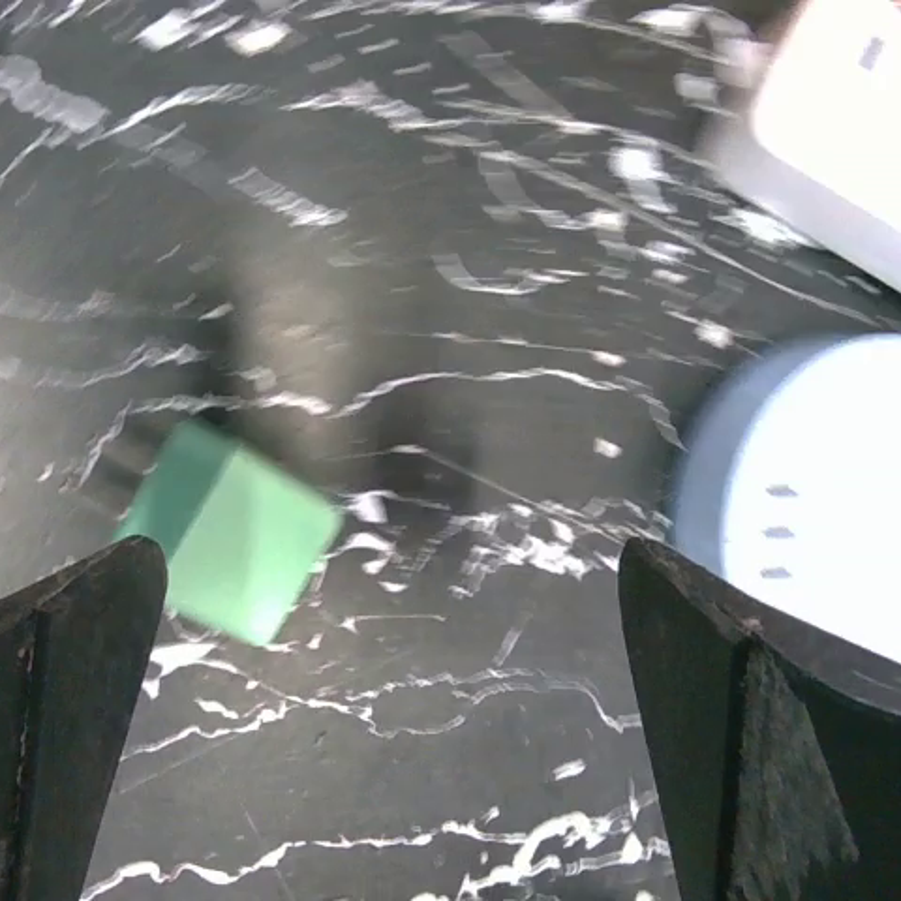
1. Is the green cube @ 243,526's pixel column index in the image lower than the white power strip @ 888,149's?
yes
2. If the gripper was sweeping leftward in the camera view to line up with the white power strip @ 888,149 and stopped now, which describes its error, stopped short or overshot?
overshot
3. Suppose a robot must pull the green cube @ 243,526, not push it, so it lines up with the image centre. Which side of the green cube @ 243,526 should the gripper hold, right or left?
right
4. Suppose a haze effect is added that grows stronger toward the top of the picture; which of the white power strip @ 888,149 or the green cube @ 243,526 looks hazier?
the white power strip
